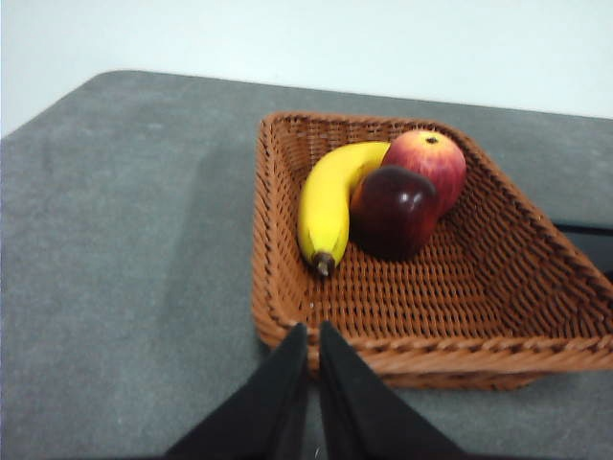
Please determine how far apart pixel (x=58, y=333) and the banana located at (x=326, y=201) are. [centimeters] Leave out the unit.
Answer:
18.1
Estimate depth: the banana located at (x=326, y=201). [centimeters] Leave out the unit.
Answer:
30.4
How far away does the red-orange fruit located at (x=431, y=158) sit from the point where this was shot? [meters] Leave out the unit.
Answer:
0.330
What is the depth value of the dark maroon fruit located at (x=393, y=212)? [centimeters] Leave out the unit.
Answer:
29.2
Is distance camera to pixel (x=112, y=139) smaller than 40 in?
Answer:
yes
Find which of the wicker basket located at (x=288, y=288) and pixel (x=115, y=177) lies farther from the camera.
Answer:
pixel (x=115, y=177)
